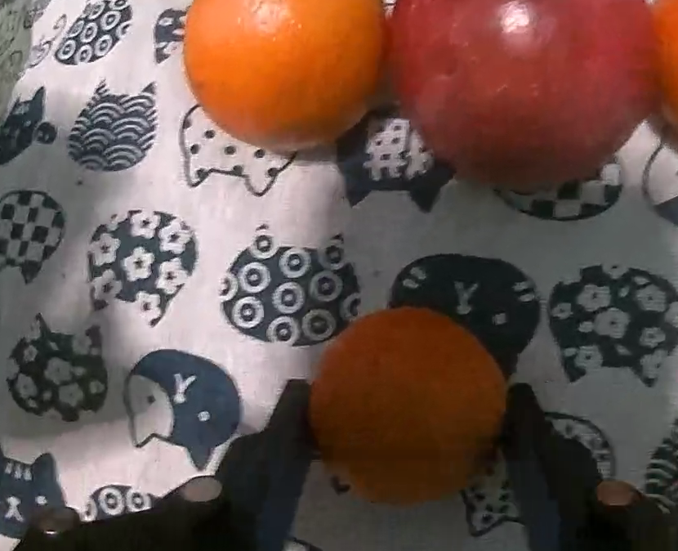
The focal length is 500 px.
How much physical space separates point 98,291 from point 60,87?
0.294 feet

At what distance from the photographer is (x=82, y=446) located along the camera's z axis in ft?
0.477

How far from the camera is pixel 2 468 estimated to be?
5.50 inches

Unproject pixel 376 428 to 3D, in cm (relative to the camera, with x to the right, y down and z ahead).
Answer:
(0.7, 2.9, 9.4)

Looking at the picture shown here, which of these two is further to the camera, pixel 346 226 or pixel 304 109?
pixel 346 226

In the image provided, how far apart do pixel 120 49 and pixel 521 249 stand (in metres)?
0.163

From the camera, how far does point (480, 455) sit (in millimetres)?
96

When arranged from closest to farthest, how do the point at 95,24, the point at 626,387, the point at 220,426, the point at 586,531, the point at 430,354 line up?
the point at 586,531, the point at 430,354, the point at 626,387, the point at 220,426, the point at 95,24

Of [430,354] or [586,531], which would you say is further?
[430,354]

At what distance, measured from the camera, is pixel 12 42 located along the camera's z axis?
0.733 feet

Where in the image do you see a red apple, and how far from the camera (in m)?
[521,52], 0.087 m

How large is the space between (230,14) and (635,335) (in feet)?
0.437

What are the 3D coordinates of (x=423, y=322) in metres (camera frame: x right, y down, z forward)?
(0.018, 0.010, 0.104)

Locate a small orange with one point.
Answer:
[407,404]

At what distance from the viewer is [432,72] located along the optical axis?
100 mm

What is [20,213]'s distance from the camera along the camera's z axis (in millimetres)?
165

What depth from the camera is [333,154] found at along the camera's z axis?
0.504 ft

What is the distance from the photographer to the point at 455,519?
0.119m

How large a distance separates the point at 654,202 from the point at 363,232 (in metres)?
0.088
